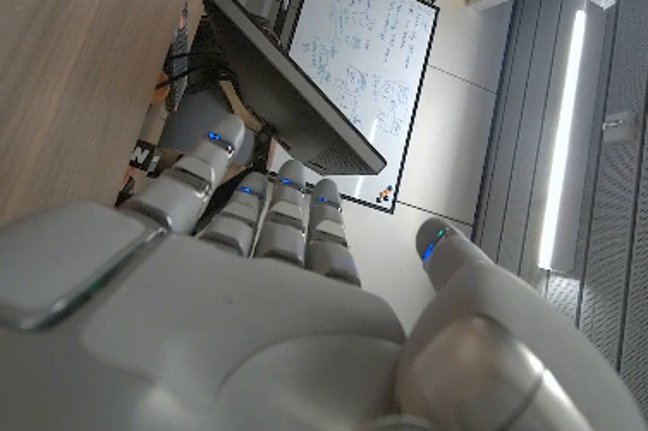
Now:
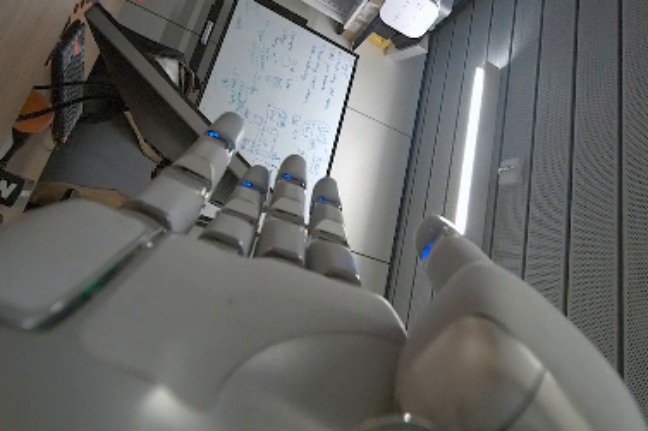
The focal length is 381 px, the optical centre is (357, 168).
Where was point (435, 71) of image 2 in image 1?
[524, 18]
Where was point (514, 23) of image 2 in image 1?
out of view
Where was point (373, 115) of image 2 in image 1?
[455, 72]
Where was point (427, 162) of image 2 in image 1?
[514, 119]
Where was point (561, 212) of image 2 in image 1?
out of view
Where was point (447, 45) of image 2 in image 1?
out of view
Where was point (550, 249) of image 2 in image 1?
out of view
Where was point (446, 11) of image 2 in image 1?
out of view
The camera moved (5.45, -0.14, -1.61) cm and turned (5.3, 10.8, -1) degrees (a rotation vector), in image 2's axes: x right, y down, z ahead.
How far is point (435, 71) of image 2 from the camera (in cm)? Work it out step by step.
Match in image 1: (524, 18)
Lens distortion: small, but non-square pixels can throw off triangulation
Depth ~ 295.3 cm
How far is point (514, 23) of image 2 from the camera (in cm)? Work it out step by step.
Match in image 1: out of view, so can't triangulate
Depth ~ 227.6 cm
